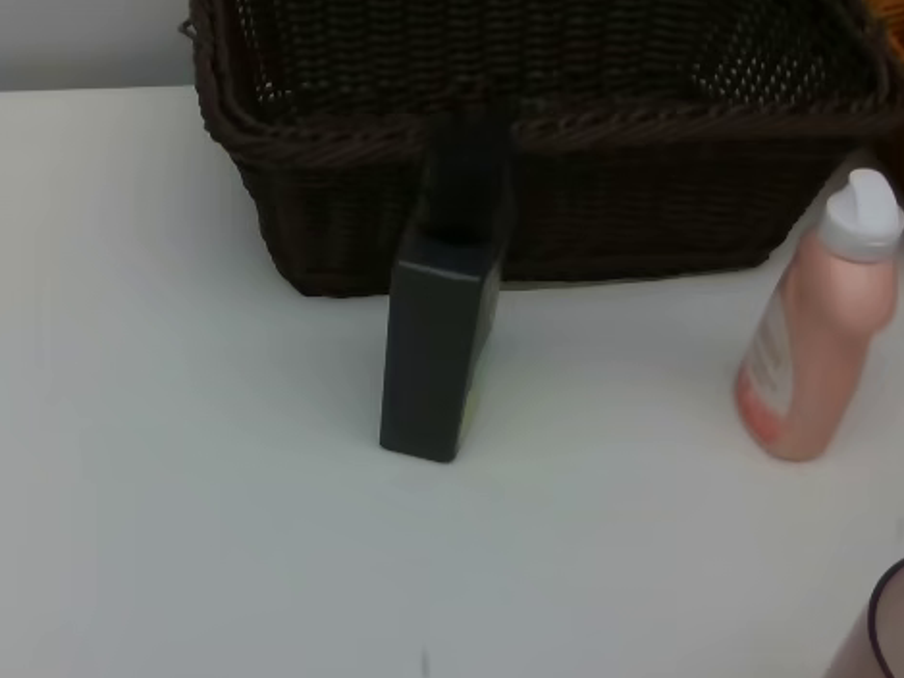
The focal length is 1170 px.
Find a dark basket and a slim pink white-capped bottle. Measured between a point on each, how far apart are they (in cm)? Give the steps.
Dark basket: pixel (685, 120), depth ~ 47.0 cm
Slim pink white-capped bottle: pixel (835, 297), depth ~ 42.5 cm
Gap across the image ~ 8.6 cm
Depth gap = 47.0 - 42.5 = 4.5 cm
Straight-line distance = sqrt(gap across the image**2 + depth gap**2) = sqrt(8.6**2 + 4.5**2) = 9.7 cm
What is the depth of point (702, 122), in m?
0.468
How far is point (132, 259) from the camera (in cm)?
56.6
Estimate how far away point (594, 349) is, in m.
0.530
